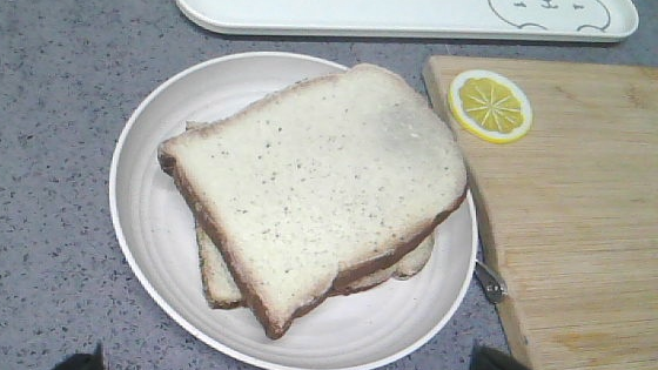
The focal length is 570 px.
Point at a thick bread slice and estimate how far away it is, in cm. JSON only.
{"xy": [322, 182], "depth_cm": 28.4}
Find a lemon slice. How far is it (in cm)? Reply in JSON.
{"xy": [489, 103], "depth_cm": 38.6}
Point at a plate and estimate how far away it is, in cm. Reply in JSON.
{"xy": [602, 20], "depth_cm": 47.8}
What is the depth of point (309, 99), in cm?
30.1
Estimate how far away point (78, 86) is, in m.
0.340
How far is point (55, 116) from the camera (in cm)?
32.6
